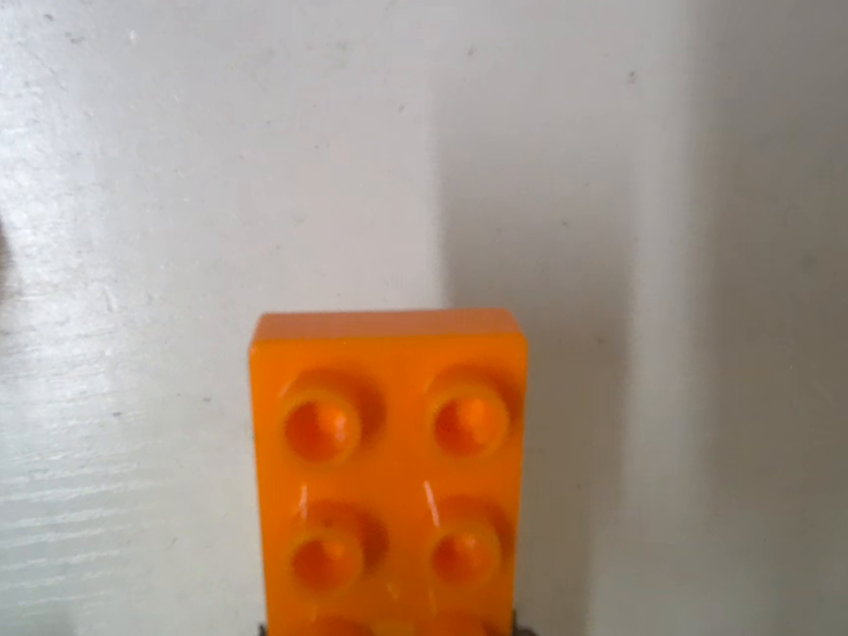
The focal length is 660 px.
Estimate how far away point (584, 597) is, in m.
0.17
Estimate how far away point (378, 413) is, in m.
0.08
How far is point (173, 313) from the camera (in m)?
0.14
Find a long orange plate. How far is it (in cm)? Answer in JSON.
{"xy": [387, 459], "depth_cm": 8.1}
